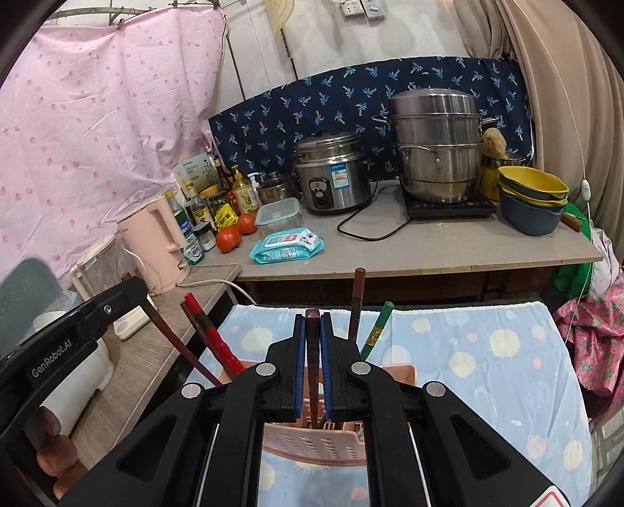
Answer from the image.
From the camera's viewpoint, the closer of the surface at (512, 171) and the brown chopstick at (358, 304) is the brown chopstick at (358, 304).
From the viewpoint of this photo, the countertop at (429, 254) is 51 cm away.
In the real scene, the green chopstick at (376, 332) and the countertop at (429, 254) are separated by 40 cm, point to point.
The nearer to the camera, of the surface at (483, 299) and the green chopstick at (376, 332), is the green chopstick at (376, 332).
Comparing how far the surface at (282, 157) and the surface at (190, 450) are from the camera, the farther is the surface at (282, 157).
